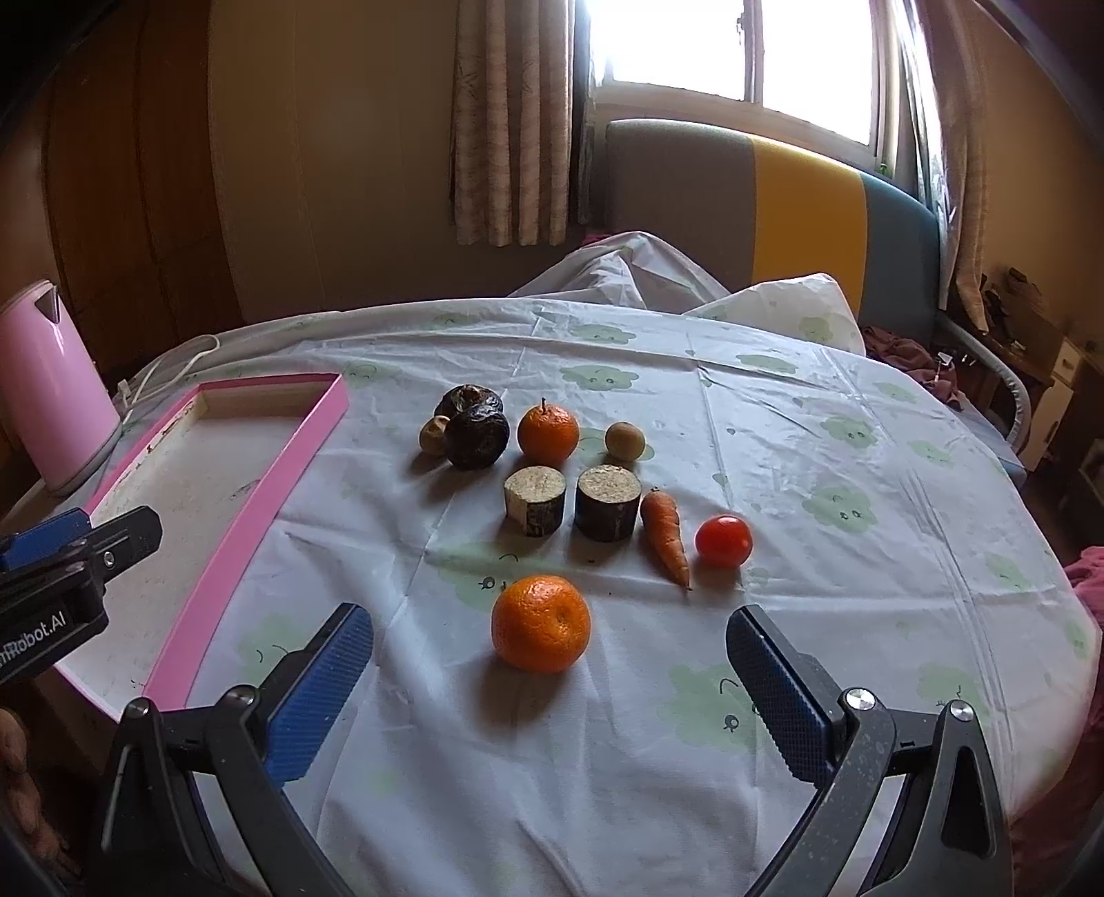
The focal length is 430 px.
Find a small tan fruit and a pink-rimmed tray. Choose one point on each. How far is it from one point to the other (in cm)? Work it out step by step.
Small tan fruit: at (622, 437), depth ≈ 26.8 cm
Pink-rimmed tray: at (220, 465), depth ≈ 26.3 cm
Offset across the image ≈ 30.8 cm
Depth offset = 26.8 - 26.3 = 0.5 cm
Total distance = sqrt(offset across the image^2 + depth offset^2) = sqrt(30.8^2 + 0.5^2) = 30.8 cm
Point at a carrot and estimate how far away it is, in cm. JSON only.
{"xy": [657, 506], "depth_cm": 22.0}
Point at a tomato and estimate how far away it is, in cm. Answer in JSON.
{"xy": [722, 540], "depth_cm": 20.1}
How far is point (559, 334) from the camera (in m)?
0.422
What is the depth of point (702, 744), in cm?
14.0
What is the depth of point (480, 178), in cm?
89.2
